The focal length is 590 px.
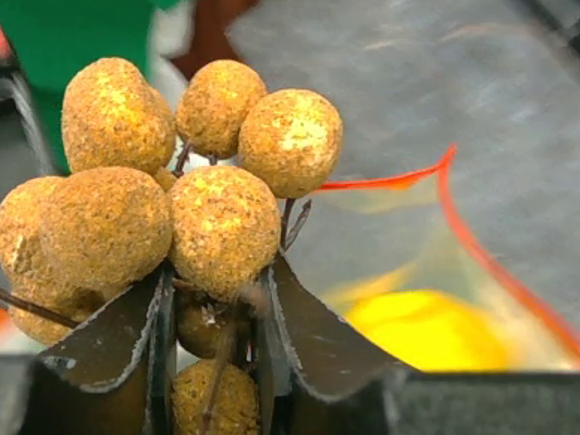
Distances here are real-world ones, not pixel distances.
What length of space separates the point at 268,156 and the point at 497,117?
0.370 m

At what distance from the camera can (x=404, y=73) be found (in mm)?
509

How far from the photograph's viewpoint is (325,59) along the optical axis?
22.01 inches

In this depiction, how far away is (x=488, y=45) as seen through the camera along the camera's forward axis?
48.4 cm

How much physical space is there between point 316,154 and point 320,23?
1.626 ft

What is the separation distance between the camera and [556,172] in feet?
1.358

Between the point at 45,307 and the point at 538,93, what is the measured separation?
0.412 metres

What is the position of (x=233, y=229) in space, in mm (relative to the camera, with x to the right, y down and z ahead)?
(-11, 2, 109)

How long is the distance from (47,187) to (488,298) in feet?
1.102

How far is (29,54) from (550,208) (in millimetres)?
354

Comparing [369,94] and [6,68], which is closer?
[6,68]

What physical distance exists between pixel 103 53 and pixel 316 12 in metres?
0.294

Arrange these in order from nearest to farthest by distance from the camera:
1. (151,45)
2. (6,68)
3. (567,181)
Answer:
(6,68)
(151,45)
(567,181)

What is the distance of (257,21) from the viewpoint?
63.1cm

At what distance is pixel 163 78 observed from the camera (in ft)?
1.461

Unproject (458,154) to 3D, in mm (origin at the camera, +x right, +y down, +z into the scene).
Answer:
(125, -48, 452)

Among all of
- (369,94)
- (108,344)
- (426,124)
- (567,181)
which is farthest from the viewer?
(369,94)

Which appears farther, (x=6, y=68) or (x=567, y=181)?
(x=567, y=181)

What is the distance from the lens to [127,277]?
10.4 centimetres

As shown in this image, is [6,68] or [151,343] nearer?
[151,343]

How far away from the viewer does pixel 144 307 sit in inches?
3.74

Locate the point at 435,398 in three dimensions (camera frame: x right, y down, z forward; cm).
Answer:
(0.8, 1.0, 3.4)

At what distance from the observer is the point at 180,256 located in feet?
0.365
